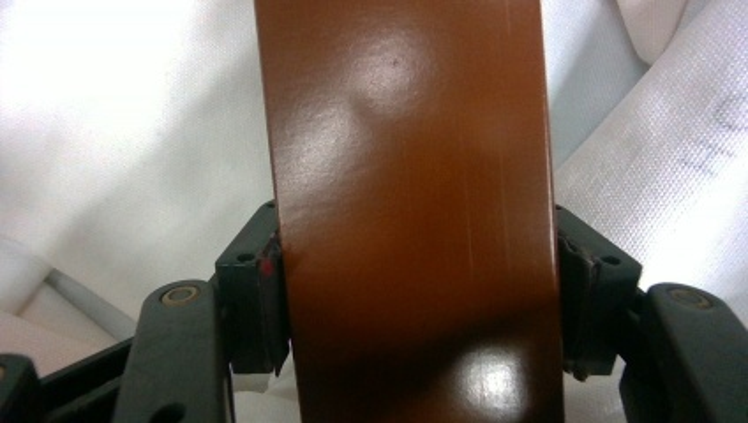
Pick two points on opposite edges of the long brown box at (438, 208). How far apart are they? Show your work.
Real size: about 5.1 cm
Opposite edges: (282, 219), (551, 201)
Size in pixels = sqrt((551 - 282)^2 + (219 - 201)^2) = 270 px
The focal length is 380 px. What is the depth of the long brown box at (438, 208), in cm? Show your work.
Distance from the camera = focal length * real size / size in pixels = 380 * 5.1 / 270 = 7.2 cm
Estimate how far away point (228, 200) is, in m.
0.134
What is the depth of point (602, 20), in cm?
12.5
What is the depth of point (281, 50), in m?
0.070
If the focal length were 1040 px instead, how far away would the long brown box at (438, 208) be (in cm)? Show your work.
Distance from the camera = focal length * real size / size in pixels = 1040 * 5.1 / 270 = 19.6 cm
